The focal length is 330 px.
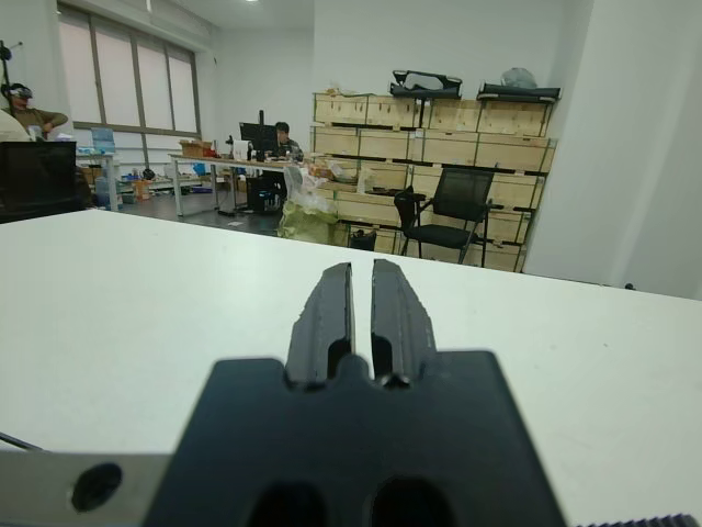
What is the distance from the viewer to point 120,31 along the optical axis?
397.2 centimetres

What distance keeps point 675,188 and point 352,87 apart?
2588 millimetres

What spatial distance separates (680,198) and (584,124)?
726mm

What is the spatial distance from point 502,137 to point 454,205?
618 millimetres

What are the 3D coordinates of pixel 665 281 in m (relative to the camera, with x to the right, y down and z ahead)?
(1.951, -0.002, 2.066)

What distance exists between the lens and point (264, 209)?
3.846m

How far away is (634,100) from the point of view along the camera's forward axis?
1910 millimetres

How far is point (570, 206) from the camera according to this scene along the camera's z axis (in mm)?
2203

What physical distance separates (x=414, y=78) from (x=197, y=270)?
101.88 inches

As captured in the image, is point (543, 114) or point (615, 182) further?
point (543, 114)

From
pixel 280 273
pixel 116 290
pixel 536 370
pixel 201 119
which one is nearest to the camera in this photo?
pixel 536 370

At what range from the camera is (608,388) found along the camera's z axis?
0.958 feet

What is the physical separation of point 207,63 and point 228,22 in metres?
0.661

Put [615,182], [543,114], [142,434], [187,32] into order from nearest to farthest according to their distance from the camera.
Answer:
[142,434]
[615,182]
[543,114]
[187,32]

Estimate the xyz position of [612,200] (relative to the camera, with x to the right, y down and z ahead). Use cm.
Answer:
(161.8, -52.8, 209.2)

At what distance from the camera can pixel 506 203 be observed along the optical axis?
2451 mm

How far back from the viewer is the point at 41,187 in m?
1.721

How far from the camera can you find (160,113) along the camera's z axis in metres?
4.642

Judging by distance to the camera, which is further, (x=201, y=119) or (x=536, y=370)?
(x=201, y=119)

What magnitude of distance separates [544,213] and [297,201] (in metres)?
1.794

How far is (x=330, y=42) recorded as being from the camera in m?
2.985

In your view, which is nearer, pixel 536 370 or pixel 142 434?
pixel 142 434

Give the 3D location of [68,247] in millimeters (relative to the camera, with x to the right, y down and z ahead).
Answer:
(-484, -57, 529)
